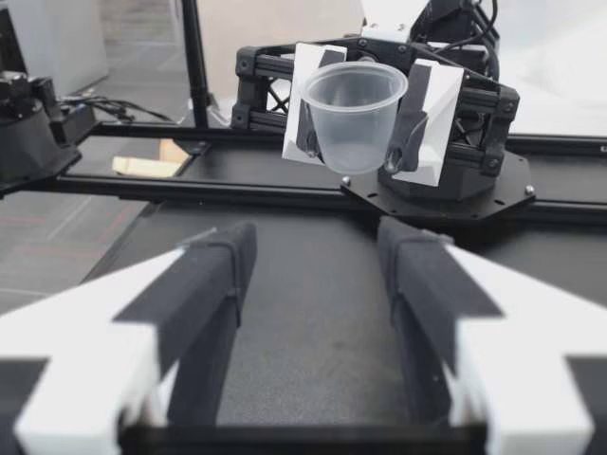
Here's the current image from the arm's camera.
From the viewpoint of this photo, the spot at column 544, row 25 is 0.830 m away.
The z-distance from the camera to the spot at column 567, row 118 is 0.870 m.
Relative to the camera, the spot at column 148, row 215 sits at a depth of 0.684 m.
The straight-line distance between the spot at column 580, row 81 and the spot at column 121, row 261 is 0.673 m.
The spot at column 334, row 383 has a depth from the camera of 0.432 m.
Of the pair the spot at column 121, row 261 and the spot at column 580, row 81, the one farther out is the spot at column 580, row 81.
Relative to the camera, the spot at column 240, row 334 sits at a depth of 0.483 m.
